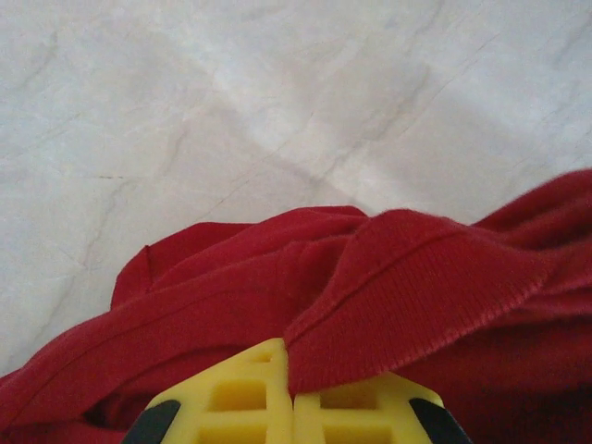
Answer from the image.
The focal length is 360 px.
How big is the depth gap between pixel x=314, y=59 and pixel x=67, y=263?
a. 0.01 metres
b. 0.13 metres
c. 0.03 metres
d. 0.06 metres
d. 0.06 metres
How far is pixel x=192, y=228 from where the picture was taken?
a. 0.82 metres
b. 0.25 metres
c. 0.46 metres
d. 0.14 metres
b. 0.25 metres
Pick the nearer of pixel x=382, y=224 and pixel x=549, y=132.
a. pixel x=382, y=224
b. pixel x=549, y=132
a. pixel x=382, y=224
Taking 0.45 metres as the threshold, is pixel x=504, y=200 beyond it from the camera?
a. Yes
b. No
b. No
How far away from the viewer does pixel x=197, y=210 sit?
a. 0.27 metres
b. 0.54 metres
a. 0.27 metres
